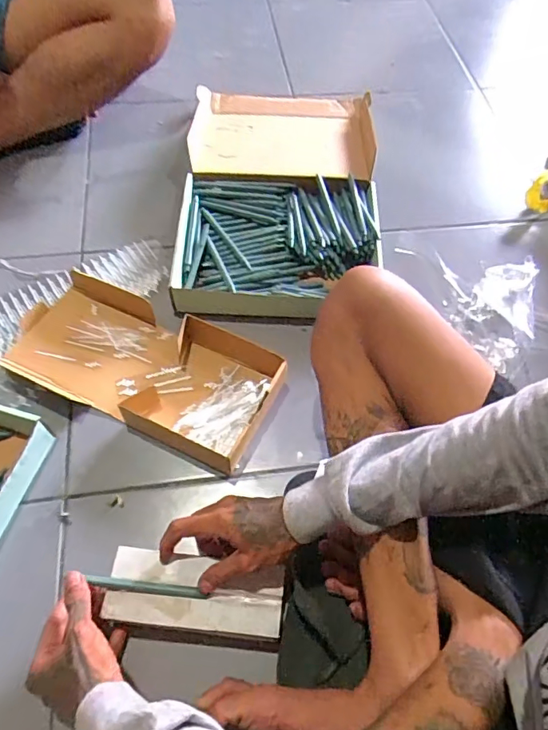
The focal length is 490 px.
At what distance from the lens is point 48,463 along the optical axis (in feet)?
1.971

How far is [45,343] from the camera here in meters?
0.685

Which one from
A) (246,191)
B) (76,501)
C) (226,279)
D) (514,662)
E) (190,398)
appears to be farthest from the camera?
(246,191)

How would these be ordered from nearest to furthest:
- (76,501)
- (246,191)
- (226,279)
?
(76,501) → (226,279) → (246,191)

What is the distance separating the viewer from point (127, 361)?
680mm

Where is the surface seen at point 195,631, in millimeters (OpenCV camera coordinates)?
(-80, 272, 479)

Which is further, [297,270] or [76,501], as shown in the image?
[297,270]

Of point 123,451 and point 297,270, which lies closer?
point 123,451

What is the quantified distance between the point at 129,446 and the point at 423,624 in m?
0.395

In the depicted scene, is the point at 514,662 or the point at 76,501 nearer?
the point at 514,662

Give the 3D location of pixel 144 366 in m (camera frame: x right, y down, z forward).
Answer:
(-0.177, 0.005, 0.676)

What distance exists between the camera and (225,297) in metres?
0.705

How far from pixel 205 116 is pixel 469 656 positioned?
94.2cm

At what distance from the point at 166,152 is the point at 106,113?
11.7 cm

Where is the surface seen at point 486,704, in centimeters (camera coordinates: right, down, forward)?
(16.2, 26.0, 35.0)

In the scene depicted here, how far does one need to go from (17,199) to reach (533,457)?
33.44 inches

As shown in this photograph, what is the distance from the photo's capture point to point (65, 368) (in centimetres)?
66.8

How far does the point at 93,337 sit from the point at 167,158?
436 mm

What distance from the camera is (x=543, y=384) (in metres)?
0.393

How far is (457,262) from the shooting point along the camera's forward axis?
821 mm

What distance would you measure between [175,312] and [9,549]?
36.5cm

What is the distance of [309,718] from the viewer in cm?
39.7

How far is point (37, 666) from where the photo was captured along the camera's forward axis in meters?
0.422
